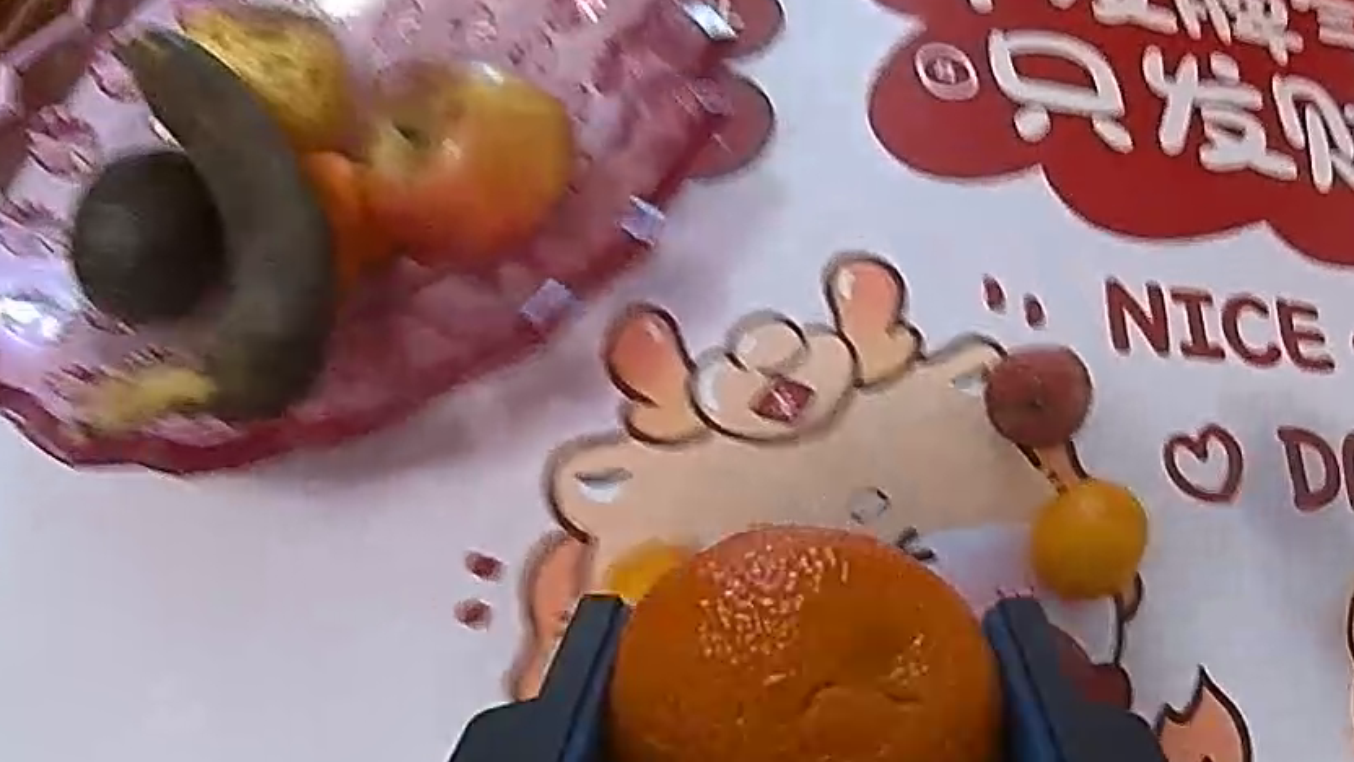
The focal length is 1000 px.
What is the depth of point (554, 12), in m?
0.347
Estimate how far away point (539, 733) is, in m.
0.090
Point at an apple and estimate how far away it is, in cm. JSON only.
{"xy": [476, 158], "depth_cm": 27.1}
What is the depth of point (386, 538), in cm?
27.1
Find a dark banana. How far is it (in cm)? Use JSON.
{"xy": [264, 232], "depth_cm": 24.8}
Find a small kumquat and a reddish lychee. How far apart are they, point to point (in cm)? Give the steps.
Small kumquat: at (1089, 536), depth: about 26.2 cm
Reddish lychee: at (1037, 389), depth: about 28.8 cm
Gap in the image plane: about 4.0 cm
Depth gap = 28.8 - 26.2 = 2.6 cm
Straight-line distance = sqrt(gap in the image plane^2 + depth gap^2) = sqrt(4.0^2 + 2.6^2) = 4.8 cm
